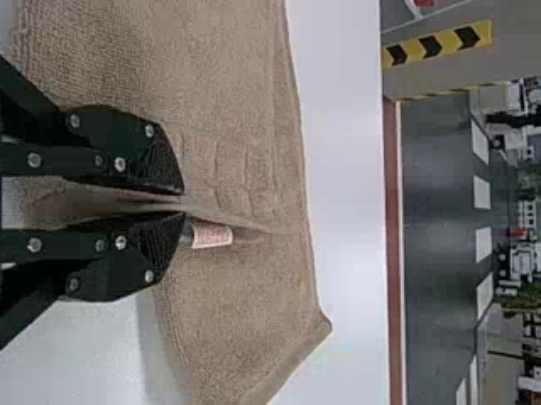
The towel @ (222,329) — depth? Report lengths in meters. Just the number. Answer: 0.265
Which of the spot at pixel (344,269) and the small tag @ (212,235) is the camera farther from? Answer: spot at pixel (344,269)
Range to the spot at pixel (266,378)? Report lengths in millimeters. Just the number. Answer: 285
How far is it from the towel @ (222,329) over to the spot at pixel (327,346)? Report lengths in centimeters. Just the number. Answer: 16.7
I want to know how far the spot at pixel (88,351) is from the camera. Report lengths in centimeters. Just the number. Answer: 20.1
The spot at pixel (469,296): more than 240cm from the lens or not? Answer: Yes.
